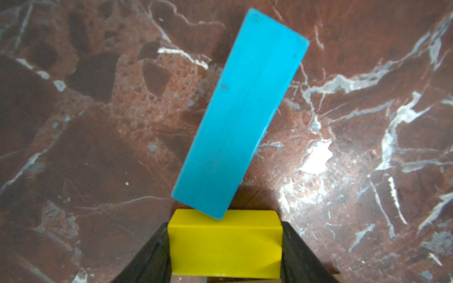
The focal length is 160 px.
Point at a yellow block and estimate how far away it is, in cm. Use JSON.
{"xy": [233, 247], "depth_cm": 8.3}
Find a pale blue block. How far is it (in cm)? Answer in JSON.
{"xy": [269, 49], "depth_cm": 6.9}
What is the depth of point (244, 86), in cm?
7.2
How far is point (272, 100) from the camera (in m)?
0.072
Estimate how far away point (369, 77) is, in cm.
8.3
